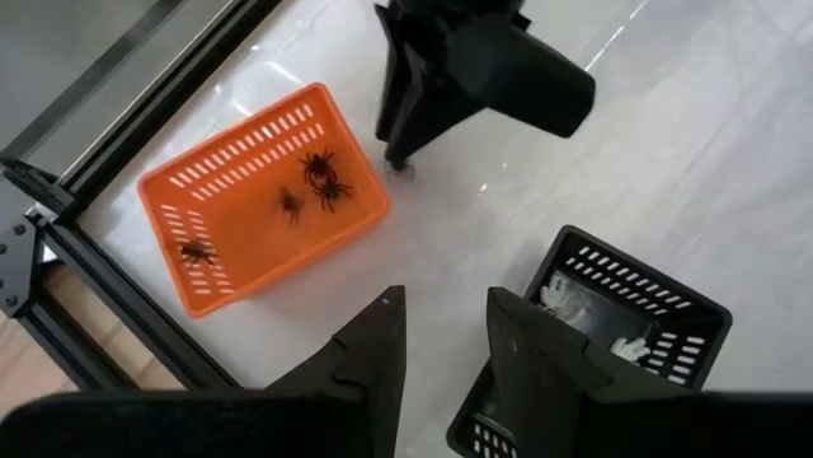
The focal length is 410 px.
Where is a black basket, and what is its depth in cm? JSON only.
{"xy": [639, 304], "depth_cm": 28.7}
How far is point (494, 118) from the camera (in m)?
0.338
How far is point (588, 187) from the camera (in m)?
0.319
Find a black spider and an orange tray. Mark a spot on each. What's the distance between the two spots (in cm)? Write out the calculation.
Black spider: at (332, 190), depth: about 33.2 cm
Orange tray: at (210, 195), depth: about 33.1 cm
Gap across the image: about 9.9 cm
Depth gap = 33.2 - 33.1 = 0.1 cm
Total distance = sqrt(gap across the image^2 + depth gap^2) = sqrt(9.9^2 + 0.1^2) = 9.9 cm
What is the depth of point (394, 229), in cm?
32.6
